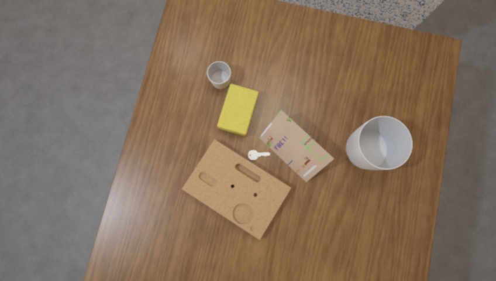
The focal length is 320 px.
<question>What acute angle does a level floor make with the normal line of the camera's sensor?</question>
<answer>approx. 81 degrees</answer>
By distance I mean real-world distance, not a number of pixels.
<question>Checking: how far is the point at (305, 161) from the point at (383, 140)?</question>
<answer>approx. 20 cm</answer>
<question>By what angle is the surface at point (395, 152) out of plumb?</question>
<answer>approx. 5 degrees</answer>
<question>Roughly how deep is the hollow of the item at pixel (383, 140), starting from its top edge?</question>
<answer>approx. 10 cm</answer>
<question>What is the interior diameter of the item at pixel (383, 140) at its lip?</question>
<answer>approx. 11 cm</answer>
